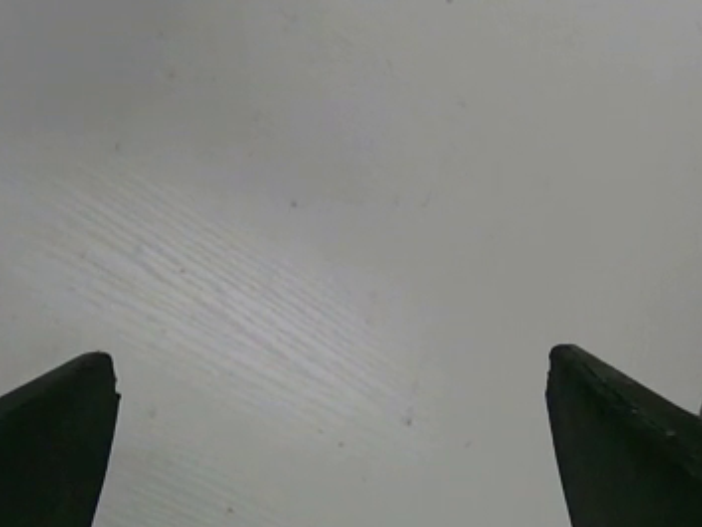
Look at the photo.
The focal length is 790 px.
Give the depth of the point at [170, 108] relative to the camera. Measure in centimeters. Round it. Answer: 37
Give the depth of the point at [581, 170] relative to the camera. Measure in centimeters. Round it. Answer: 46
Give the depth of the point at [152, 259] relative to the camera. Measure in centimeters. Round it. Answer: 36
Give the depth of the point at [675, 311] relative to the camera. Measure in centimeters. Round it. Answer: 48
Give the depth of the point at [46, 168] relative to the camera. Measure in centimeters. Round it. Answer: 34
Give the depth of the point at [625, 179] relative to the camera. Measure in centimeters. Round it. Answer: 48
